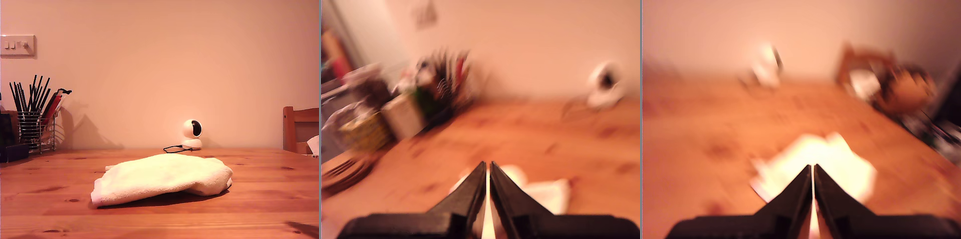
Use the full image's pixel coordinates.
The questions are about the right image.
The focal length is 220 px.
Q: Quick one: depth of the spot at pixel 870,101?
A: The camera is 102.1 centimeters from the spot at pixel 870,101.
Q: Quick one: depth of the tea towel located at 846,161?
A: The camera is 53.3 centimeters from the tea towel located at 846,161.
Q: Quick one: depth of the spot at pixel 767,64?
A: The camera is 78.8 centimeters from the spot at pixel 767,64.
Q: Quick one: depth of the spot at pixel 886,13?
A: The camera is 101.6 centimeters from the spot at pixel 886,13.
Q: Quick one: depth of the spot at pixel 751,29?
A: The camera is 74.6 centimeters from the spot at pixel 751,29.
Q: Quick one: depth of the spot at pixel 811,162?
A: The camera is 49.5 centimeters from the spot at pixel 811,162.
